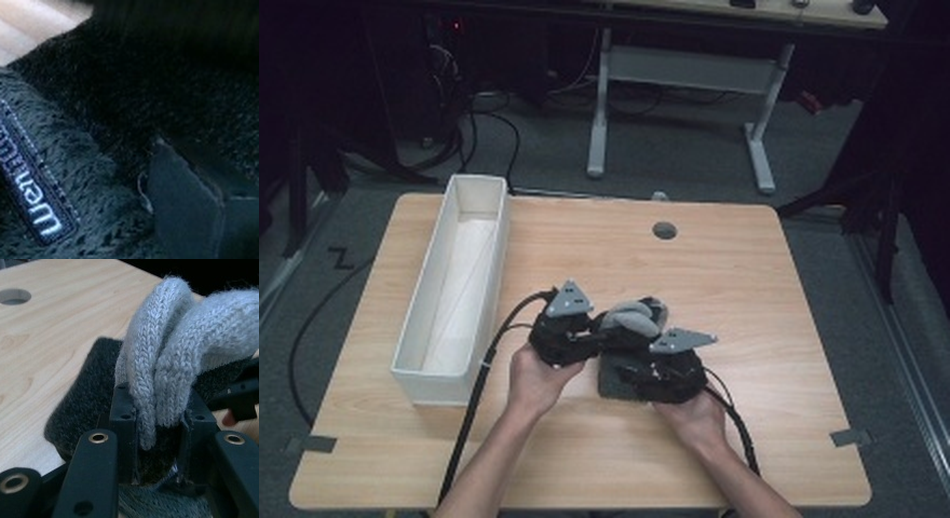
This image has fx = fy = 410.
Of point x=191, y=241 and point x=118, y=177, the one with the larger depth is point x=118, y=177.
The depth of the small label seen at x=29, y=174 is 9.4 cm.
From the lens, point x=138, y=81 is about 13.5 cm away.
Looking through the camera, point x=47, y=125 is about 10.2 cm away.
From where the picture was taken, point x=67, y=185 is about 9.5 cm away.
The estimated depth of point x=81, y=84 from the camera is 12.7 cm.
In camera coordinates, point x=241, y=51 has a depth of 14.3 cm.
